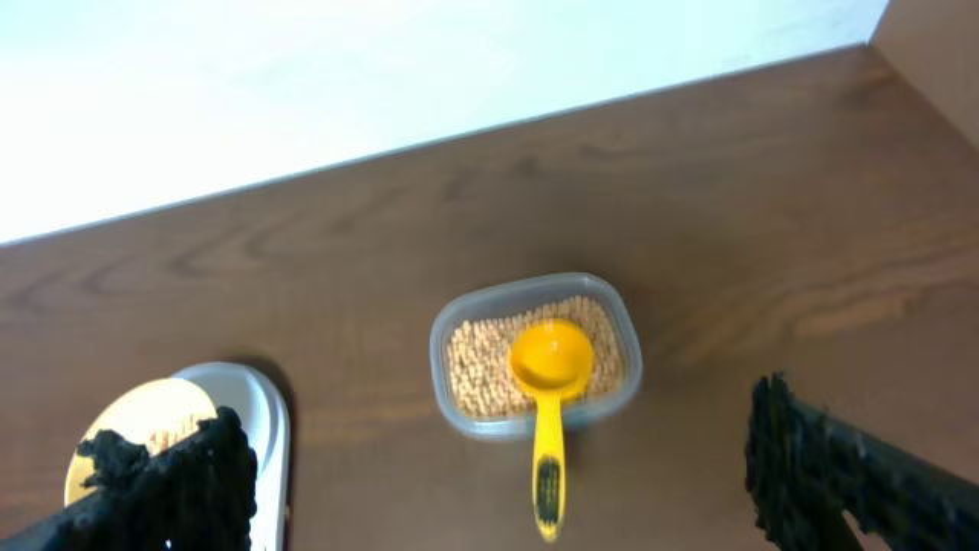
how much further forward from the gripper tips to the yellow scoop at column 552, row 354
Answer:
Around 26.3 centimeters.
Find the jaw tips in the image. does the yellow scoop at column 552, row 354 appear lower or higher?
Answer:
Higher.
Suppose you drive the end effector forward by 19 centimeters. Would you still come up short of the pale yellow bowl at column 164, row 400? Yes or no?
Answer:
Yes.
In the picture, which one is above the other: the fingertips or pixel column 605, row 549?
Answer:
The fingertips.
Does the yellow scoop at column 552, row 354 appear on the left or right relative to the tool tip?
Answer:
Right.
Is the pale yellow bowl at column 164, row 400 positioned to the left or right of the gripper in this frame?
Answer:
Left.
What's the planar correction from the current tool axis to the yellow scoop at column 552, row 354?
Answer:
Right: 5.2 centimeters, then down: 15.2 centimeters.
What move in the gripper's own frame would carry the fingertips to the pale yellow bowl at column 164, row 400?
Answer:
Left: 27.0 centimeters, then down: 19.7 centimeters, then forward: 25.7 centimeters.
